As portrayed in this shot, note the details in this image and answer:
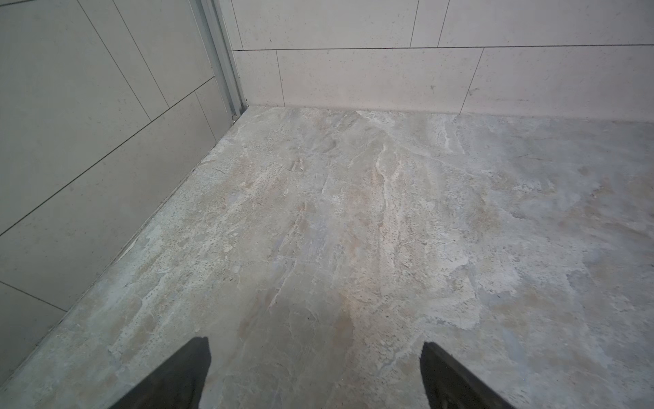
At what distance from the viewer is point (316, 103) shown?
0.43 metres

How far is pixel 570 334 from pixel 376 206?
15.9 centimetres

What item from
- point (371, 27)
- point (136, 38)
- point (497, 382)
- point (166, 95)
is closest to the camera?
point (497, 382)

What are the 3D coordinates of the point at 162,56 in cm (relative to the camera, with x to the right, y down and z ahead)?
(-21.6, -18.1, 29.9)

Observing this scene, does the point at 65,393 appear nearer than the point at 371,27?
Yes

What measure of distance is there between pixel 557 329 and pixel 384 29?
0.39 metres

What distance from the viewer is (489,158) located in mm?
279

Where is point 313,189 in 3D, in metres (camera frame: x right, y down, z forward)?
(-0.016, -0.015, 0.262)

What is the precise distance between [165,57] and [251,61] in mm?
144

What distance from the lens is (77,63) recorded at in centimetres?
21.4

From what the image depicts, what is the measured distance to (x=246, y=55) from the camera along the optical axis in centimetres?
40.2

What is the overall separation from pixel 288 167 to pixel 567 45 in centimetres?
40.0

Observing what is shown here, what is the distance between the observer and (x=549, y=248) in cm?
19.8

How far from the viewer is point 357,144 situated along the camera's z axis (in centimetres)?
31.6

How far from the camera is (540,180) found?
0.25m

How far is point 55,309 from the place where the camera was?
0.21 meters

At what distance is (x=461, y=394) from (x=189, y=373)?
0.09 m

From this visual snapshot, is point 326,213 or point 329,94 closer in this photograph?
point 326,213

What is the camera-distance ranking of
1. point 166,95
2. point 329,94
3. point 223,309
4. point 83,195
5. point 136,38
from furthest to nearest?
1. point 329,94
2. point 166,95
3. point 136,38
4. point 83,195
5. point 223,309

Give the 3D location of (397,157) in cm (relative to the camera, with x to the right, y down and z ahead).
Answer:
(8.7, -5.3, 29.1)

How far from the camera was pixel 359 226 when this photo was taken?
0.732 feet

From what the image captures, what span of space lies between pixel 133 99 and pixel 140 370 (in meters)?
0.27
